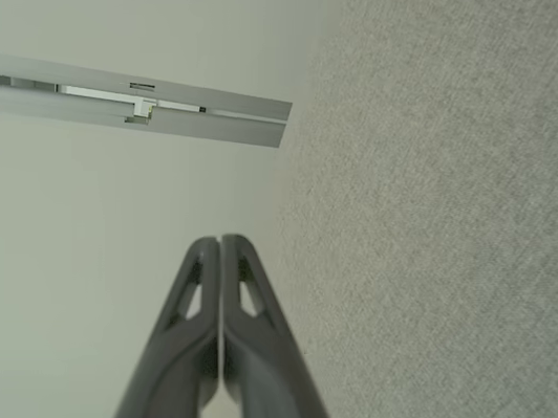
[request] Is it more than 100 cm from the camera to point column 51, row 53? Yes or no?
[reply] No
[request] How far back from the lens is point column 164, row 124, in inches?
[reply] Somewhere near 30.5 in.
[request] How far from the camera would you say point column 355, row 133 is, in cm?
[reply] It's about 30.8 cm away.
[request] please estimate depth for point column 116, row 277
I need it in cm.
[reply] 91.7 cm, roughly.
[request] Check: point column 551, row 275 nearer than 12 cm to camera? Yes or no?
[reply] No
